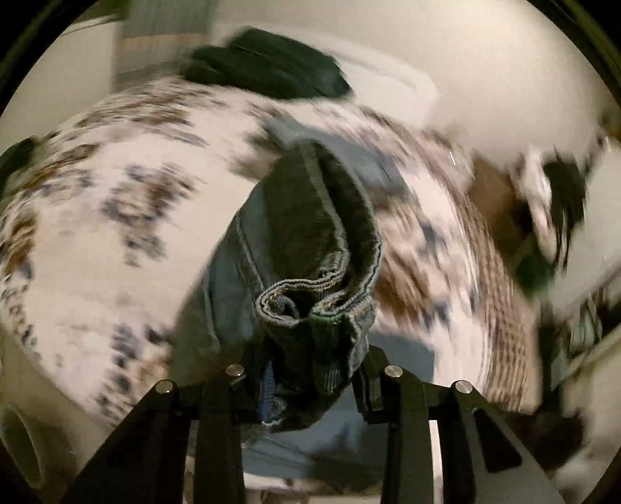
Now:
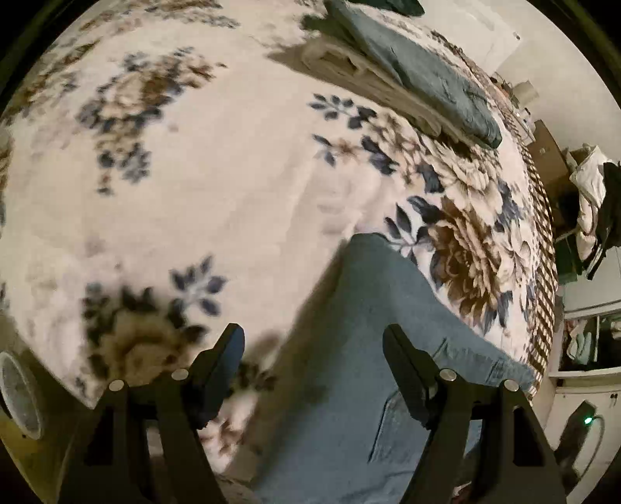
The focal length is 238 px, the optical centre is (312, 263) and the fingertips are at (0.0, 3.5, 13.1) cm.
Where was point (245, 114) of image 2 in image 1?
[221, 216]
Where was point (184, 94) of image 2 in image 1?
[178, 202]
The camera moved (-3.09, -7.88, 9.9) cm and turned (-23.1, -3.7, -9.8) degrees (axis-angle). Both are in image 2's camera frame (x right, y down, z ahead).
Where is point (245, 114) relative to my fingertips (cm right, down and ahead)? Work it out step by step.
Same point in image 1: (221, 216)
Lens distortion: too large to triangulate
Estimated depth ≈ 20.1 cm
Right of the camera ≈ -6.8 cm
Down from the camera ≈ -15.1 cm
Offset = (right, down, depth) − fingertips = (-6.8, -15.1, 20.1) − (0.0, 3.5, 13.1) = (-6.8, -18.6, 7.0) cm
Is that point where the fingertips would close? no
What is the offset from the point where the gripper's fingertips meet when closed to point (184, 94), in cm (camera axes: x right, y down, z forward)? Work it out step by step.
Same point in image 1: (178, 202)
Lens distortion: too large to triangulate
Estimated depth ≈ 18.6 cm
Right of the camera ≈ -14.2 cm
Down from the camera ≈ -18.7 cm
Offset = (right, down, depth) − fingertips = (-14.2, -18.7, 18.6) − (0.0, 3.5, 13.1) = (-14.2, -22.2, 5.5) cm
Is that point where the fingertips would close? no
